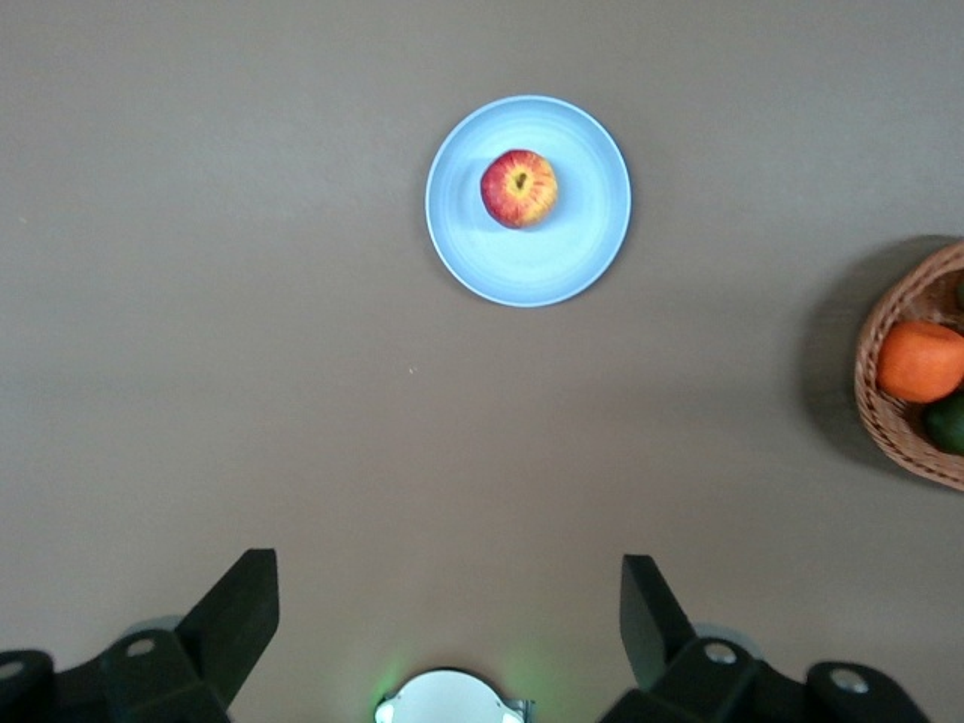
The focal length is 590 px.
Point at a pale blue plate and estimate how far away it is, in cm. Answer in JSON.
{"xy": [562, 267], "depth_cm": 59.2}
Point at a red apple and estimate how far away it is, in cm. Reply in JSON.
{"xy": [518, 190], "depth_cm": 52.6}
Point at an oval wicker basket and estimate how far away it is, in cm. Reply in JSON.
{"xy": [877, 393], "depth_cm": 56.1}
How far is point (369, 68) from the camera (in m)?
0.570
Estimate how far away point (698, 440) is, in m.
0.639
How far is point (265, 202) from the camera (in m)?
0.609
